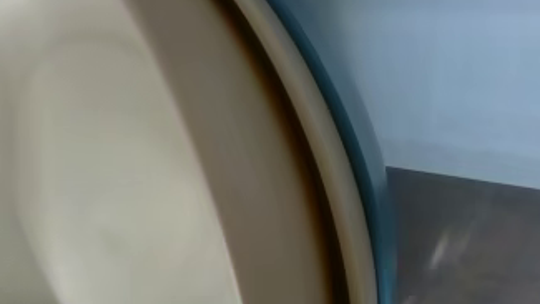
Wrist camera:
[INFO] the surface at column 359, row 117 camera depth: 6 in
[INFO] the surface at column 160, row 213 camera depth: 7 in
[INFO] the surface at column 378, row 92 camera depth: 6 in
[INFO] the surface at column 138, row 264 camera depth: 7 in
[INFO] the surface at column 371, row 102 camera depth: 6 in
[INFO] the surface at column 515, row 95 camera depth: 5 in
